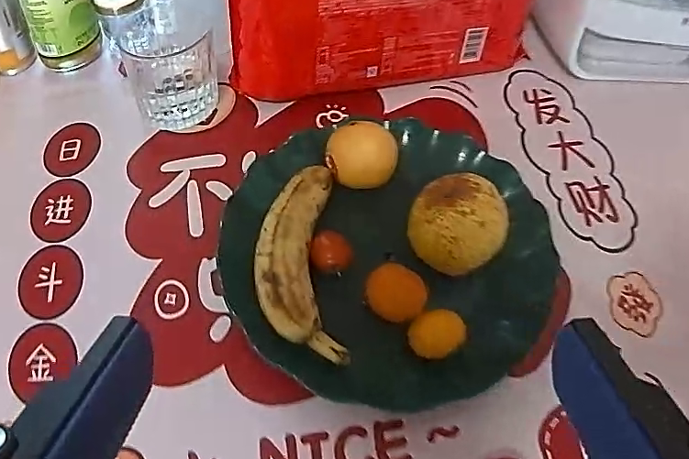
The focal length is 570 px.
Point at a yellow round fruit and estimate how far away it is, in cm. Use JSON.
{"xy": [361, 154], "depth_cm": 40.0}
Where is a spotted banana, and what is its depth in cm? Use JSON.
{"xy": [291, 255], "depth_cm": 35.2}
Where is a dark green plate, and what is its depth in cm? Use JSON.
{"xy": [497, 342], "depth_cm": 34.1}
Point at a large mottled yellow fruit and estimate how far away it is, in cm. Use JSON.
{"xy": [458, 223], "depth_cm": 34.8}
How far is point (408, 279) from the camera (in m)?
0.341
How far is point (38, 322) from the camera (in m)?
0.344
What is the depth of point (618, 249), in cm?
40.9
